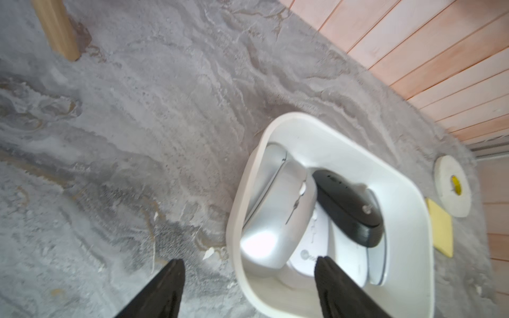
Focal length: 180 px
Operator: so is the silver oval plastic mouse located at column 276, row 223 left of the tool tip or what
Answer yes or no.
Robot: No
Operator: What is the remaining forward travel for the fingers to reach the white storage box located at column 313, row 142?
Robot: 0.125 metres
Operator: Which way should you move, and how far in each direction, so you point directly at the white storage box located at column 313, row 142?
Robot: Right 0.071 metres / up 0.016 metres
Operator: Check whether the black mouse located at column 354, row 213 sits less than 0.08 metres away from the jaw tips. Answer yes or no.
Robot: No
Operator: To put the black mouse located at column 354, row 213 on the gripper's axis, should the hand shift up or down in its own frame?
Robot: Down
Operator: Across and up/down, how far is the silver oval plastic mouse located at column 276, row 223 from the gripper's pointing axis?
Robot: Right 0.024 metres / down 0.031 metres
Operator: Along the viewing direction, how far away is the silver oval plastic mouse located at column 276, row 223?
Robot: 0.161 metres
